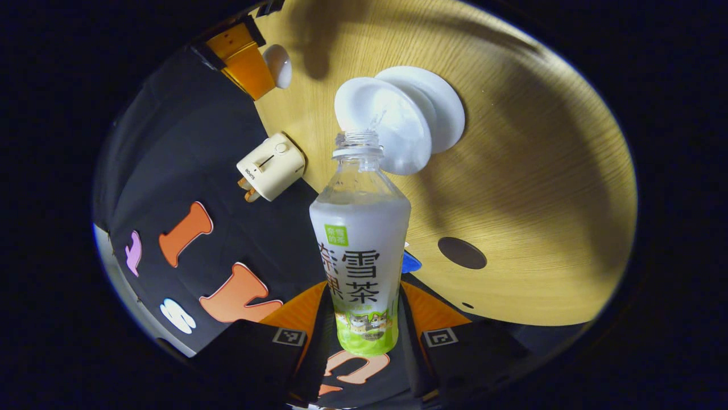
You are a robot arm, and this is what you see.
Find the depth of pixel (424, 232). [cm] 34.8 cm
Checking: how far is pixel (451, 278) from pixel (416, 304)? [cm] 42.3 cm
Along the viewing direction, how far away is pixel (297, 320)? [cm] 7.9 cm
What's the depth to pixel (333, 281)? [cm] 10.1 cm
